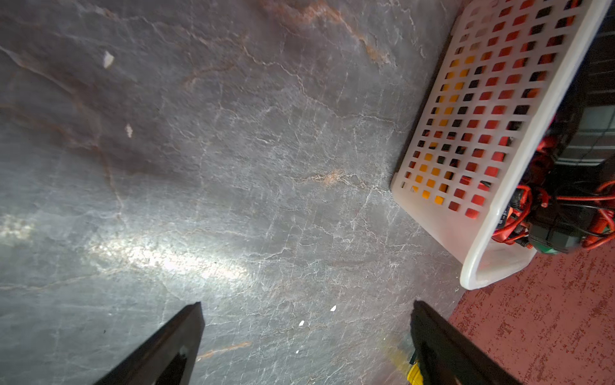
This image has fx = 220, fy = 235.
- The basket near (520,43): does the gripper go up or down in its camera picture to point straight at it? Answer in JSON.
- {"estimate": "up"}
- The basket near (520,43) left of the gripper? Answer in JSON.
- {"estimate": false}
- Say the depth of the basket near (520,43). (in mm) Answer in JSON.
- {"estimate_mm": 157}
